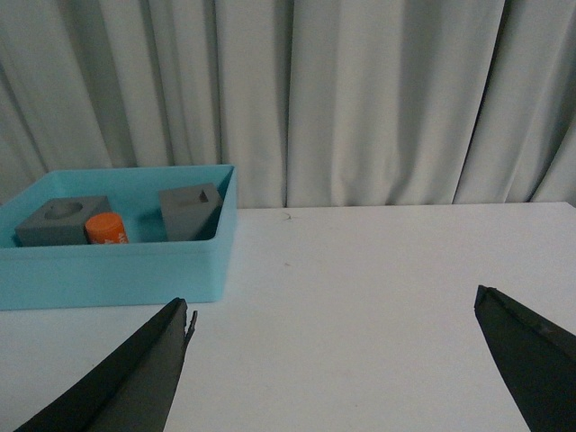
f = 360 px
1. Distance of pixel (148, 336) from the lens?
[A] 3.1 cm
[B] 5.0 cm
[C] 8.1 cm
[C]
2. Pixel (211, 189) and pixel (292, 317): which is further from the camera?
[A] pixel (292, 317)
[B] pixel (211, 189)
[B]
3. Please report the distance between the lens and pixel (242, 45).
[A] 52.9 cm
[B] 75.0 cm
[A]
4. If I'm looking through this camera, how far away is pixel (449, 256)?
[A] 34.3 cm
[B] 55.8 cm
[B]
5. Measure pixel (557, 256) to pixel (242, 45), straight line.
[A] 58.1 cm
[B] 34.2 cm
[A]
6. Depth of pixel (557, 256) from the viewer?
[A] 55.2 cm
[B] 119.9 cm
[A]
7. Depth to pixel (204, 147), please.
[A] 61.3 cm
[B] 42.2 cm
[A]
